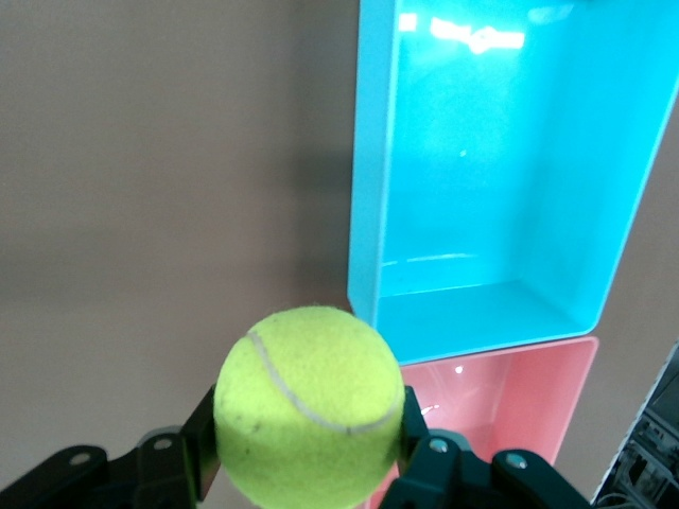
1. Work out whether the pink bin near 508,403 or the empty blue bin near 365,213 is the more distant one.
The pink bin.
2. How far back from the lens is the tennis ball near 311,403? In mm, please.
117 mm.
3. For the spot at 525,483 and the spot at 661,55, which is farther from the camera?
The spot at 661,55.
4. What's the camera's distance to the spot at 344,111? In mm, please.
349 mm.
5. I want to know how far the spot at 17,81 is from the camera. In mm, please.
278 mm.
